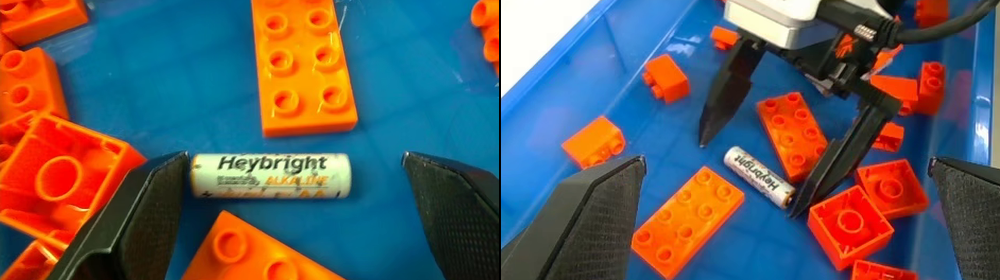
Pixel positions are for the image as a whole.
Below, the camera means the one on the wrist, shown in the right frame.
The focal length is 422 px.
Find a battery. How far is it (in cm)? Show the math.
Position in the image: (758, 178)
Endpoints: (726, 151), (790, 199)
Apparent size = √((790 - 726)² + (199 - 151)²) = 80 px
True size ≈ 4.8 cm
Distance from the camera = focal length × true size / apparent size = 422 × 4.8 / 80 = 25.3 cm
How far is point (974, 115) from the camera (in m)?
0.194
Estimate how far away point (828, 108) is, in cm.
27.9
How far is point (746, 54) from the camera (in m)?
0.250
